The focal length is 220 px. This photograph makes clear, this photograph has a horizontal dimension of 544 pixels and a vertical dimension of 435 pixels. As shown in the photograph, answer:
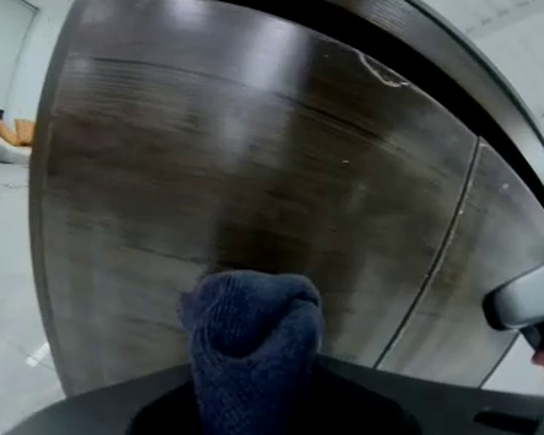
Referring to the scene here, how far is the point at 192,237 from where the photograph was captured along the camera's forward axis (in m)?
0.15

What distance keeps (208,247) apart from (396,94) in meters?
0.19

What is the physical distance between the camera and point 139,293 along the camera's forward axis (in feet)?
0.50

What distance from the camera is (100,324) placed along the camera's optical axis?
15.1cm

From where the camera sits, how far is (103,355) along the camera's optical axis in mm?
157

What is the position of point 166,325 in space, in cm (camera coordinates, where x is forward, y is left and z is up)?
(16.1, 9.2, -9.2)

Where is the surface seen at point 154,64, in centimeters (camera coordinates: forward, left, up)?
(12.4, 7.7, 10.6)

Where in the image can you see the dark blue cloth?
(250, 345)

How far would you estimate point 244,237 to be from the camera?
157 mm

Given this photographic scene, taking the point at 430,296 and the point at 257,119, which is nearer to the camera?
the point at 257,119

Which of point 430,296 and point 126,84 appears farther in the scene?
point 430,296

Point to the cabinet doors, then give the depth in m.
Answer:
[272,154], 0.149 m

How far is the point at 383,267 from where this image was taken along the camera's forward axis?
0.597ft

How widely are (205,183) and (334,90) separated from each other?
0.371 feet

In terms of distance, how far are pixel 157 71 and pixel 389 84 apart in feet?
0.56

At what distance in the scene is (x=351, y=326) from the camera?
19.1 centimetres

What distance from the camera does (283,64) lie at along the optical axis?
13.8 cm

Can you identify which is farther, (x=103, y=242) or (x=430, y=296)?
(x=430, y=296)

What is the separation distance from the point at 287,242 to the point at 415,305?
0.16 meters
